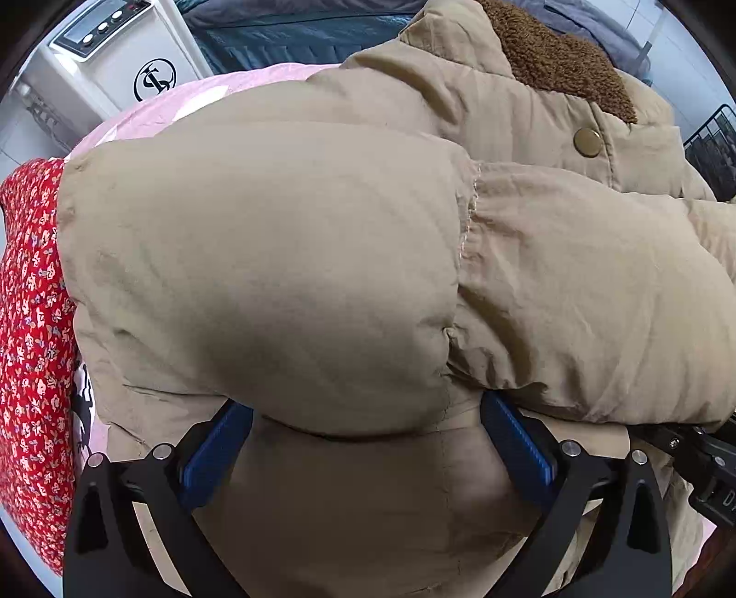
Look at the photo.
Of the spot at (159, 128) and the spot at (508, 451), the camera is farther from the spot at (159, 128).
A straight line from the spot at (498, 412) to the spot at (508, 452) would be 0.017 m long.
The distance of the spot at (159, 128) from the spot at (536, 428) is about 0.406 m.
